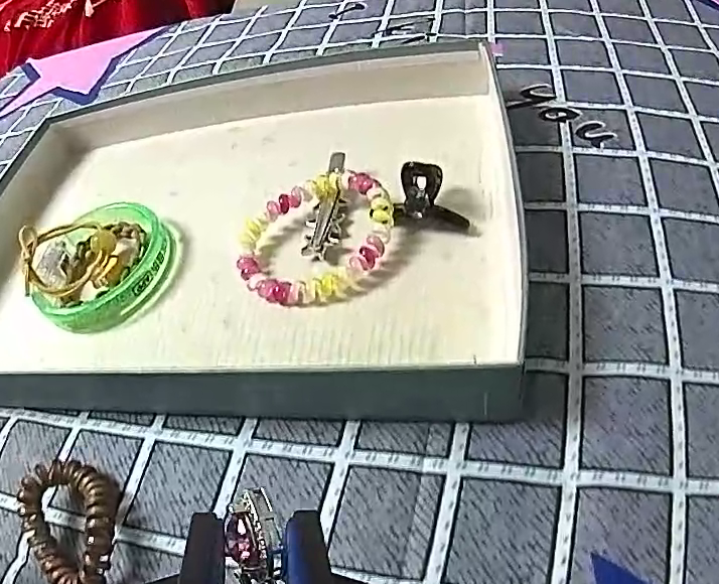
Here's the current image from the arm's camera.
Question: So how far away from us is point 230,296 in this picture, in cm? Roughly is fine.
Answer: approximately 27cm

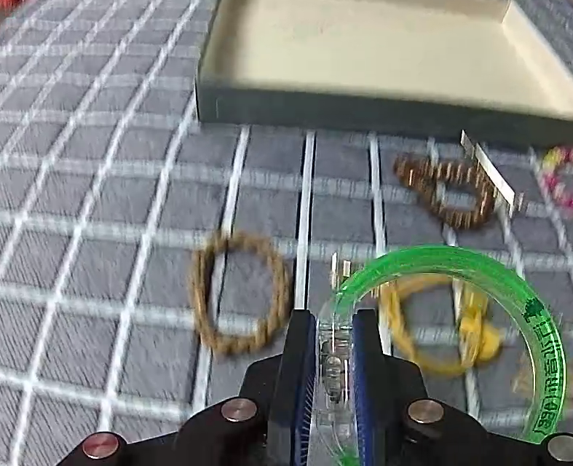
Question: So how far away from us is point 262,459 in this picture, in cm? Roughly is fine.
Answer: approximately 7cm

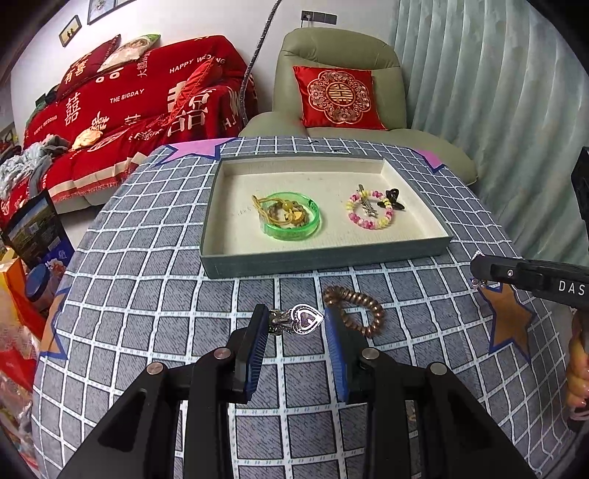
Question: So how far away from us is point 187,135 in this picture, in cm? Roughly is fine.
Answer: approximately 75cm

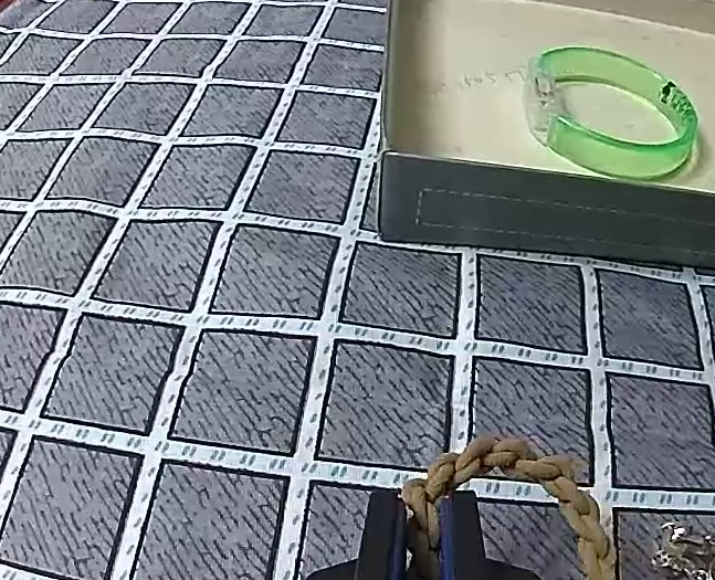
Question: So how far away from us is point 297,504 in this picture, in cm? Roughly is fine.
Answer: approximately 16cm

